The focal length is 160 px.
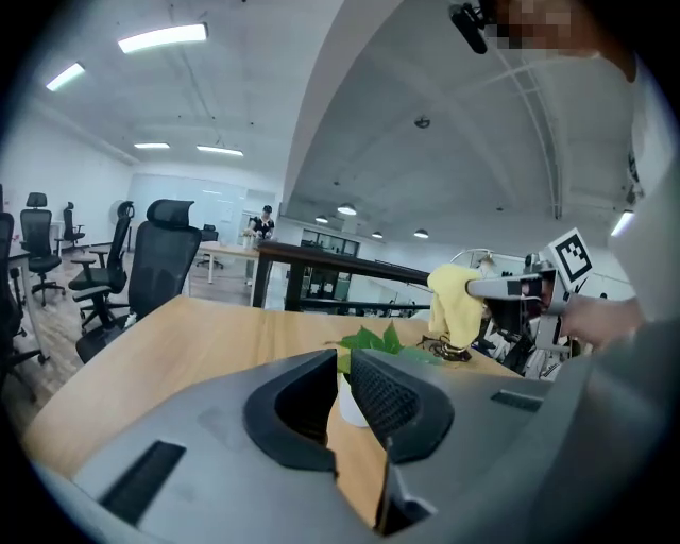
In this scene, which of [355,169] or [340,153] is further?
[355,169]

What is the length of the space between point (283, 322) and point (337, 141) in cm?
394.3

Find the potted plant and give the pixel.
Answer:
(375,343)

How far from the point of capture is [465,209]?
14.698 ft

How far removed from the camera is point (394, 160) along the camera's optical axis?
129.35 inches

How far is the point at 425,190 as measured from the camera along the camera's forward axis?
4.244m

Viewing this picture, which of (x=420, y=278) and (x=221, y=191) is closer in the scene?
(x=420, y=278)

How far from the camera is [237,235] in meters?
4.117

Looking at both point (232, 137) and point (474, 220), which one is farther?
point (474, 220)

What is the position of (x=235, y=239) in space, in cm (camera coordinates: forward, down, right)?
(409.8, -90.9, -310.8)

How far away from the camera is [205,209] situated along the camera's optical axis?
3.496 metres

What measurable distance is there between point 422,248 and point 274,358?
7.514m

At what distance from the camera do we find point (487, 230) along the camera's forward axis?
4285mm

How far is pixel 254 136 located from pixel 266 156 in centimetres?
71.0

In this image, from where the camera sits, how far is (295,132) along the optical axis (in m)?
1.310

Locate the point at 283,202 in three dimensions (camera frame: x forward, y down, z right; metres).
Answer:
(4.495, -2.086, -1.814)

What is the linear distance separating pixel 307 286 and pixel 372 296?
323.7 centimetres

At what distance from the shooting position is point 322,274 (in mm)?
7763
